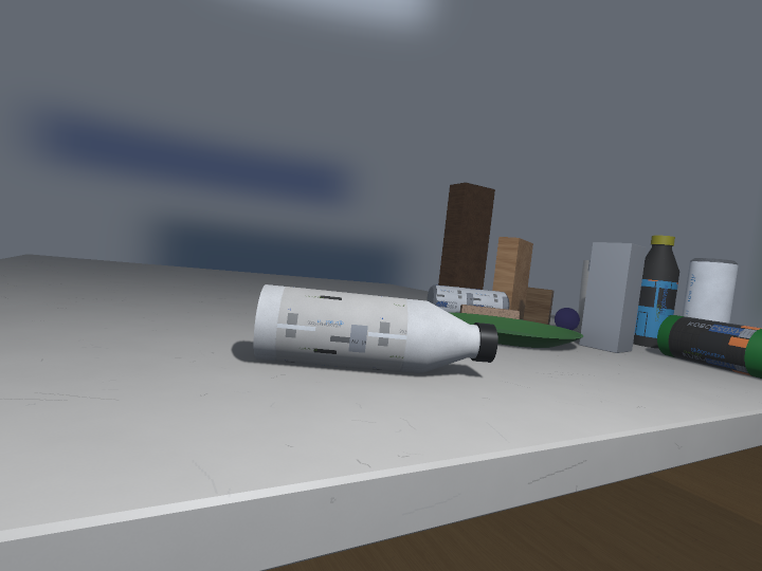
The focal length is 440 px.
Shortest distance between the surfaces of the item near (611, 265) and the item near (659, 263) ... 87 mm
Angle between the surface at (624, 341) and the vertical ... 0°
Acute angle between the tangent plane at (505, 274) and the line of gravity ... 0°
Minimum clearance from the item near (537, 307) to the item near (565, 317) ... 16 mm
